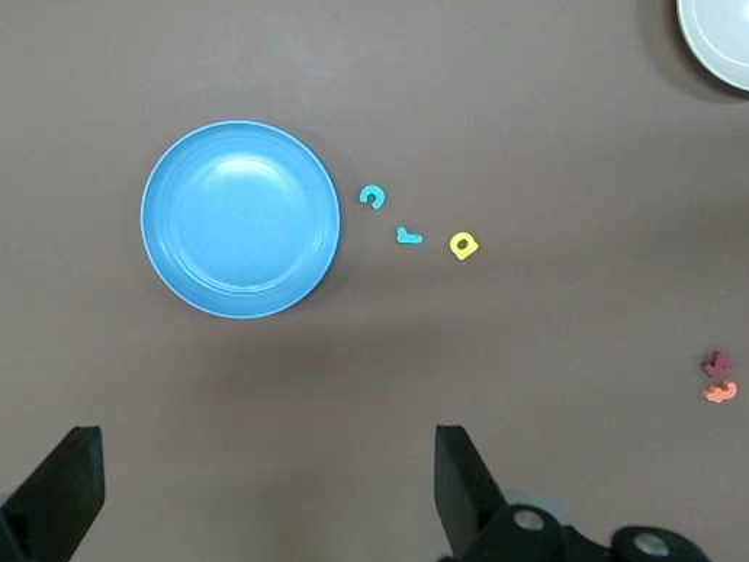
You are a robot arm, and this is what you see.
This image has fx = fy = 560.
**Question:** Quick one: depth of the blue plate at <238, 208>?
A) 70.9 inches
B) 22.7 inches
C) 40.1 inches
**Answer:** B)

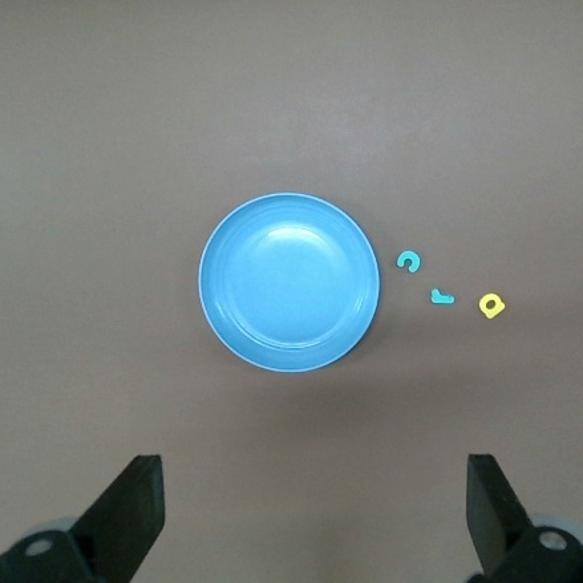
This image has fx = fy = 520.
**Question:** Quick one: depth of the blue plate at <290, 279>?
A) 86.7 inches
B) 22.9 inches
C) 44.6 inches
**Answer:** B)

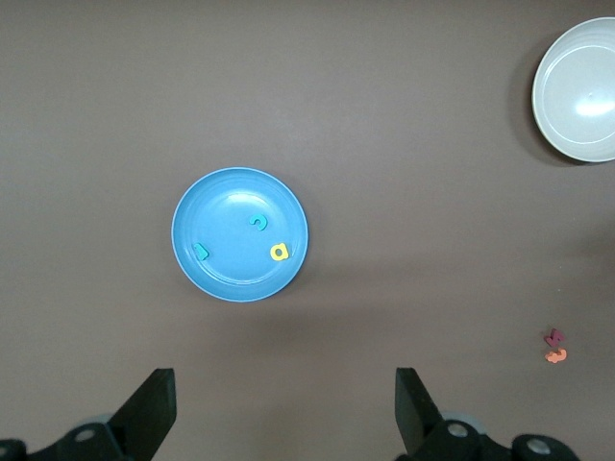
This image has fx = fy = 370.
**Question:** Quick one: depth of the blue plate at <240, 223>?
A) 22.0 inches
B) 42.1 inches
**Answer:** A)

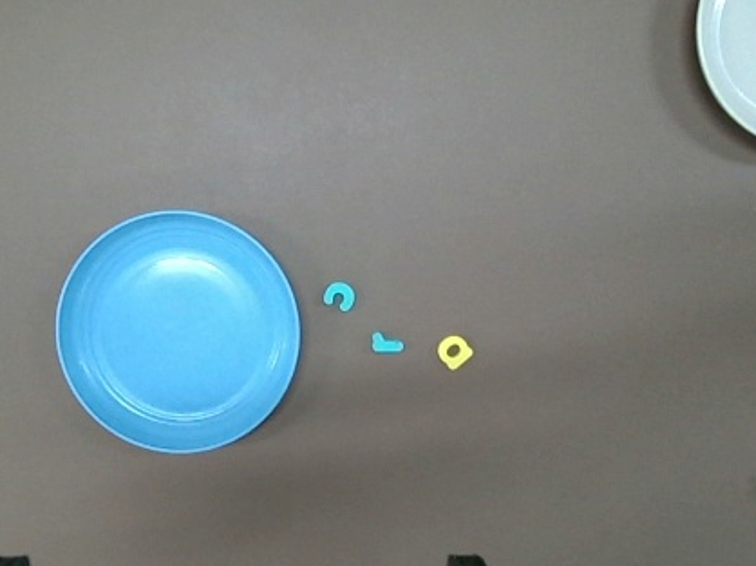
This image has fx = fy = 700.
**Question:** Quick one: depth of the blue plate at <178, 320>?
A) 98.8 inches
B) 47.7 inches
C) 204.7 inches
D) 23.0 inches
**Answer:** D)

